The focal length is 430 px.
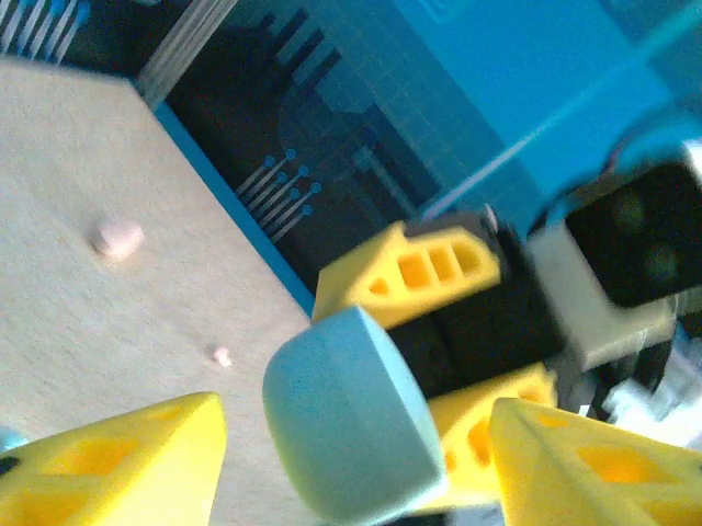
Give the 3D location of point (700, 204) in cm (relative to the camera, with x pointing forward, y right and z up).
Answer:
(11.5, 9.6, 1.6)

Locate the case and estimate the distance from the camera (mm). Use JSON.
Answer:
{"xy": [351, 427], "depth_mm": 69}

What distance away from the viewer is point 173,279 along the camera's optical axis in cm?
54.2

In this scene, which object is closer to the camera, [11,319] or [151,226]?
[11,319]

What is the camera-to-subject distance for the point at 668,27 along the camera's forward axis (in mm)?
529

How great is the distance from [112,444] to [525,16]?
683mm

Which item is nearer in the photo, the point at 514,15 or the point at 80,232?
the point at 80,232

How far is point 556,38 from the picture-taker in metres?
0.570

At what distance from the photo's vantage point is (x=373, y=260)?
12.1 centimetres

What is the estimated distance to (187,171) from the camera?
708 mm

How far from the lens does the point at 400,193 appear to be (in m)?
0.688

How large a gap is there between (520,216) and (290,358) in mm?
622

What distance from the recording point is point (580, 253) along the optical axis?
14.6cm

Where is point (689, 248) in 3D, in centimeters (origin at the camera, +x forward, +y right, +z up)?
(12.0, 9.6, 0.4)

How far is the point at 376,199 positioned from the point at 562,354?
57.3cm

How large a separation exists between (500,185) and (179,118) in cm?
58.9

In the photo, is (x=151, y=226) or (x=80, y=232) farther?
(x=151, y=226)

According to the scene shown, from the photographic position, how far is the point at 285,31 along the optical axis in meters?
0.689
